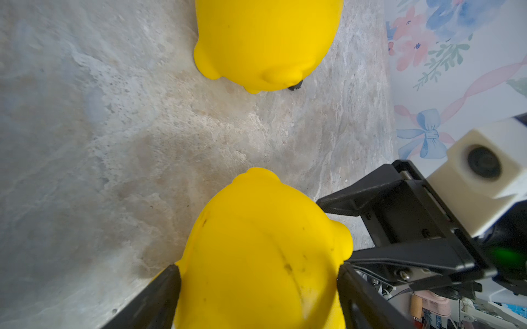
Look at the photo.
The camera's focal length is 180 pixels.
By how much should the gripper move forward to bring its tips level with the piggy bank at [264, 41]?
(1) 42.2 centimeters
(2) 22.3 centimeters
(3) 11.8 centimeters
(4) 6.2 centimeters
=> (4)
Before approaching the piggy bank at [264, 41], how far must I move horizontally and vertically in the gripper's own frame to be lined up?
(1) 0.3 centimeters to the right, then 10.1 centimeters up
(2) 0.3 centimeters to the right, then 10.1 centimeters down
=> (1)
